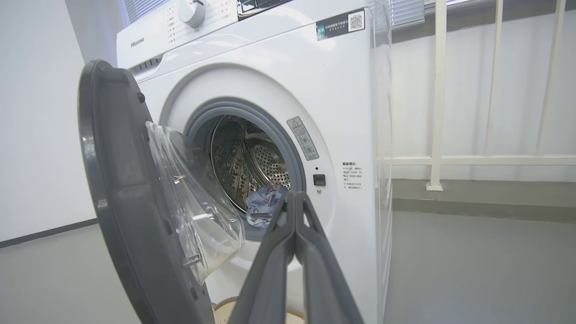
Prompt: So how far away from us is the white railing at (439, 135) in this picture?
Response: It's roughly 35.7 inches from the lens.

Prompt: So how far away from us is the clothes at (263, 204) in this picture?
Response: It's roughly 22.3 inches from the lens.

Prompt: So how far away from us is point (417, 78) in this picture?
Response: It's roughly 36.8 inches from the lens.

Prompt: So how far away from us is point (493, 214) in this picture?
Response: It's roughly 33.0 inches from the lens.

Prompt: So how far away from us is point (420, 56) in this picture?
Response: It's roughly 35.7 inches from the lens.

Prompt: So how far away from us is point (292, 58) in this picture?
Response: It's roughly 13.0 inches from the lens.

